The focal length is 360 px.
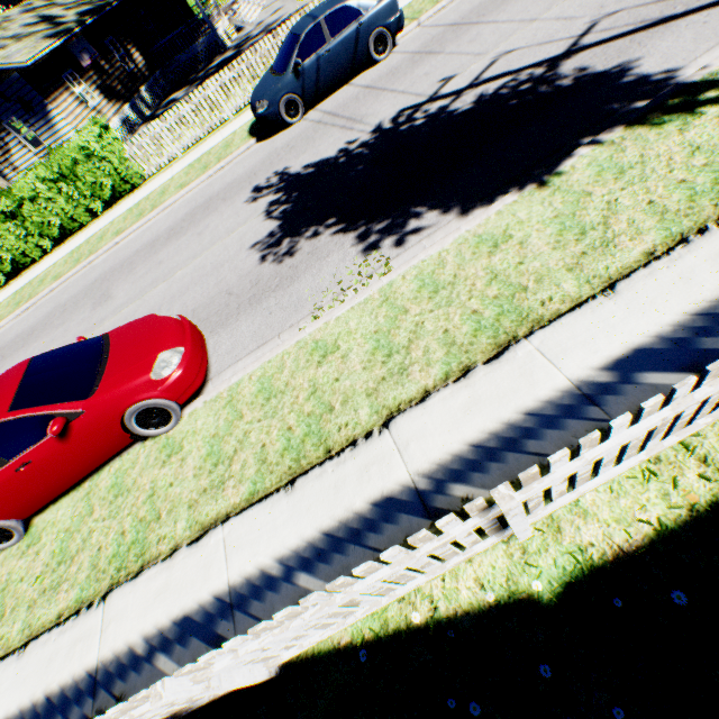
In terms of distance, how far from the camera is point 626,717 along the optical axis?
228 cm

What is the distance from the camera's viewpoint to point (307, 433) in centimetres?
436

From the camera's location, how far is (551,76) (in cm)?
636

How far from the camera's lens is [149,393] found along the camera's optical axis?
4953mm

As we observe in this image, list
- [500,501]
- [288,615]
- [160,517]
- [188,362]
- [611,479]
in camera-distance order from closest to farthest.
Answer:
[500,501] < [288,615] < [611,479] < [160,517] < [188,362]

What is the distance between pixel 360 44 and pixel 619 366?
1112 cm

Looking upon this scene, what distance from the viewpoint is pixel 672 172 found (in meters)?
4.14

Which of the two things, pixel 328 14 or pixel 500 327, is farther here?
pixel 328 14

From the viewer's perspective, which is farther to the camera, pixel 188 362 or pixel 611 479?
pixel 188 362

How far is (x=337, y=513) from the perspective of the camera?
3674mm

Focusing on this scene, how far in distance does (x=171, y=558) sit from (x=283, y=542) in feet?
5.13

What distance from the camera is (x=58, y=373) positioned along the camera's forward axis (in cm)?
514

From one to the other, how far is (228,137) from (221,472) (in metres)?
12.2

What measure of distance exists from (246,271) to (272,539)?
17.1 ft

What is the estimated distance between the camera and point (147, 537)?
4.54 m

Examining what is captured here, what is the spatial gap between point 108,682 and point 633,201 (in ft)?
25.5

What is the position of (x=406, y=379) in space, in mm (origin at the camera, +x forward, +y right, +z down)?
(4176, 542, 228)

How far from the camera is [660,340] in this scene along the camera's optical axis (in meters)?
3.26

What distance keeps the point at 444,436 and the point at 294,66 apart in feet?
35.8

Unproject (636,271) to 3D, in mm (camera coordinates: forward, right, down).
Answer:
(3705, 2854, -909)

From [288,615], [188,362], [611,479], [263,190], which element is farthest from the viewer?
[263,190]

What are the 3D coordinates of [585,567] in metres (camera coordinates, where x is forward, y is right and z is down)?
(2.73, 1.72, 1.59)

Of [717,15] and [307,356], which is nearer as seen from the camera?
[307,356]
